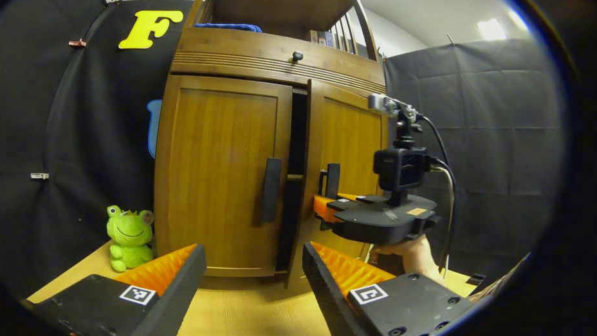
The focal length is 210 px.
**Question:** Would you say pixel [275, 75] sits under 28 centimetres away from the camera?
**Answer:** No.

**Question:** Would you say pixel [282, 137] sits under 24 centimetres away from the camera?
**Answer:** No.

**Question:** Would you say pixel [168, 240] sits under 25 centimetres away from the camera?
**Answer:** No.

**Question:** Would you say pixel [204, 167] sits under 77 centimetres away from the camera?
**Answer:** Yes.

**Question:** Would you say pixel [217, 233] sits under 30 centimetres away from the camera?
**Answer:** No.

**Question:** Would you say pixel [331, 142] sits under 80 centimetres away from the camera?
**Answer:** Yes.

